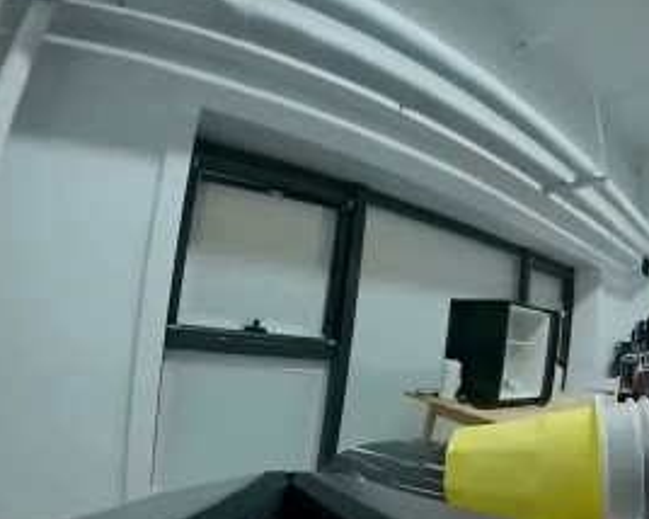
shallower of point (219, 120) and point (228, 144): Point (219, 120).
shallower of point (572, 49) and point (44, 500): Point (44, 500).
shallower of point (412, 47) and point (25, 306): Point (25, 306).
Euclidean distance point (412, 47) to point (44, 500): 2.05 m.
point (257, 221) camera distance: 1.74 m.
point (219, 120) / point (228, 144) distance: 0.22 m.
